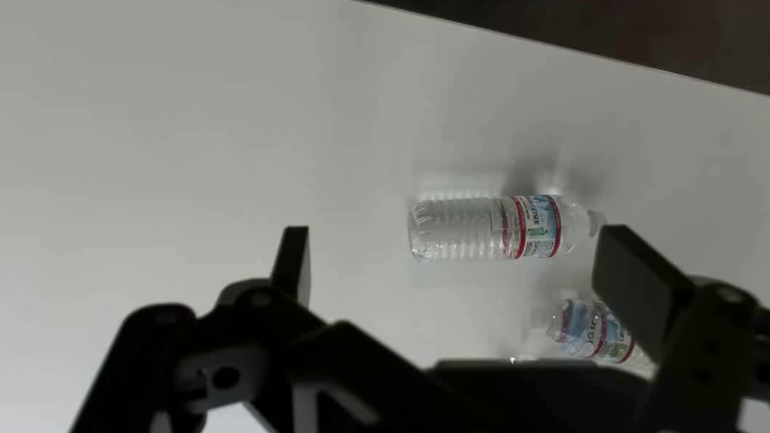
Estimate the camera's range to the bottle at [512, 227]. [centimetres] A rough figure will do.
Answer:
52
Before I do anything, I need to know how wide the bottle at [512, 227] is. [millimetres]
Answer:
62
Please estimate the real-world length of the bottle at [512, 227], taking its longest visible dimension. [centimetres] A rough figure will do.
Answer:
21
